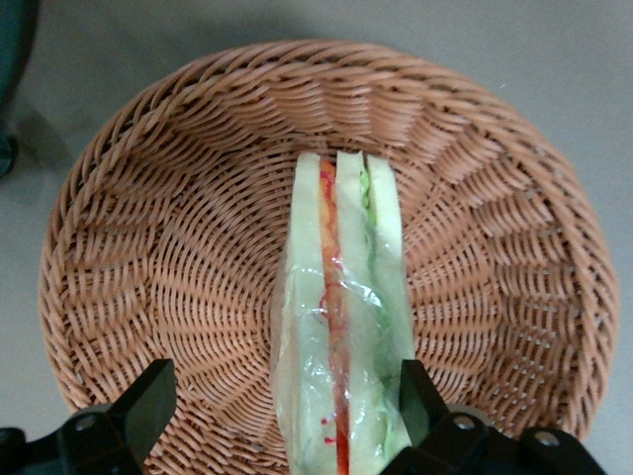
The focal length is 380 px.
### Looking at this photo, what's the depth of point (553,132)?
About 210 mm from the camera.

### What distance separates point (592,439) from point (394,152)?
Somewhere around 239 mm.

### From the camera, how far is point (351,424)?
I'd say 142 mm.

